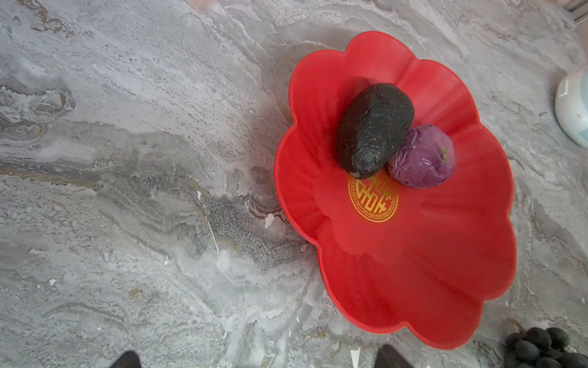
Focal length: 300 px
Is the distance from the camera to the spot at x=474, y=355 greater than the distance to the spot at x=446, y=317? Yes.
how far away is the spot at x=359, y=192 from the spot at x=29, y=145
Use metres. 0.27
Find the distance between the spot at x=29, y=145 and the camera. Use metres. 0.19
Tell me how far it is between the spot at x=416, y=35 and the spot at x=446, y=317. Use metres. 0.31
Find the depth of the spot at x=306, y=212. Use metres. 0.24
Say whether the spot at x=359, y=192 is located less than 0.66 m from the camera that shot this. Yes.
